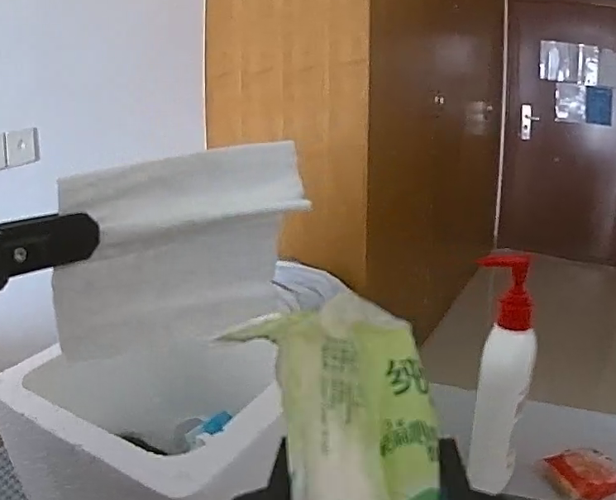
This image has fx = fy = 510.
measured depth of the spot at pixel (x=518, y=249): 3.65 metres.
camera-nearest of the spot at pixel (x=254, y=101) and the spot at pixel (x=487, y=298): The spot at pixel (x=254, y=101).
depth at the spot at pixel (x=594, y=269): 3.24 metres.
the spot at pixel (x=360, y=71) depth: 1.38 metres.
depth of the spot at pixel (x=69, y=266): 0.19 metres.
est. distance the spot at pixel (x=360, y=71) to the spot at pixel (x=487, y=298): 1.82 metres.
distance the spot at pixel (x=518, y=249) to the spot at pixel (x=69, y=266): 3.85 metres.
